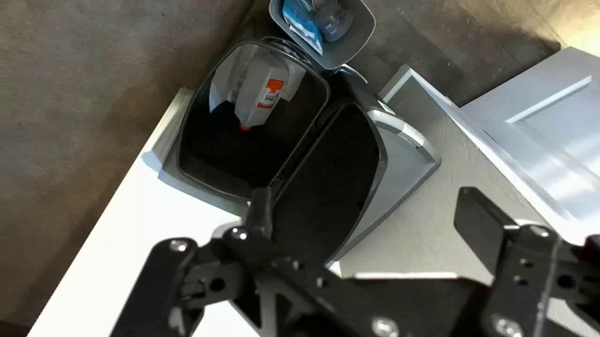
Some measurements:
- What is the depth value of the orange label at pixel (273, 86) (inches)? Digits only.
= 41.4
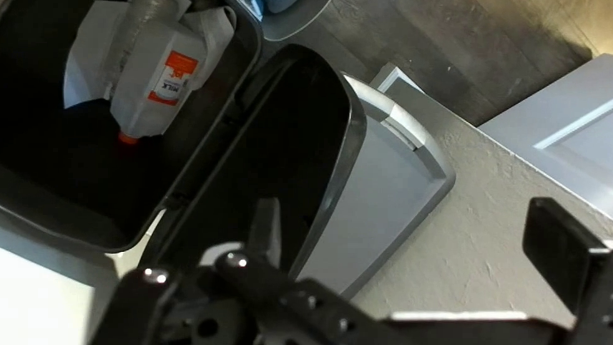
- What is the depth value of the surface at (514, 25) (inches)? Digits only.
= 47.6
